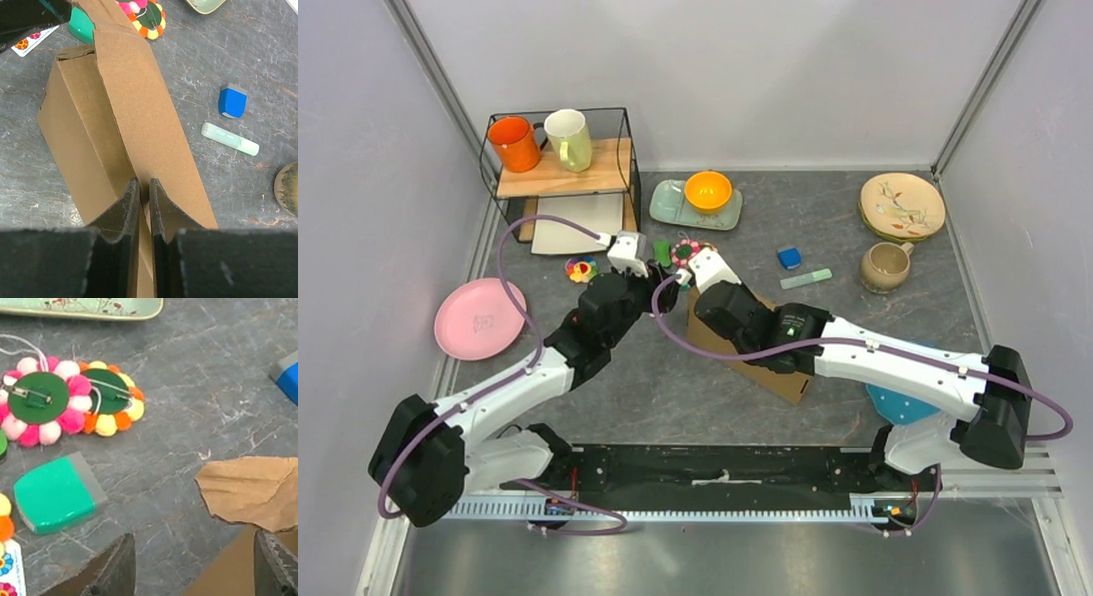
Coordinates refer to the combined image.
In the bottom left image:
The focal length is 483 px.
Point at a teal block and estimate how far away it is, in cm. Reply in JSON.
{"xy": [55, 495], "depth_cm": 31.0}
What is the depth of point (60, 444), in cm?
34.9
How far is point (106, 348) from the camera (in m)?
0.401
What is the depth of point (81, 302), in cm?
40.0
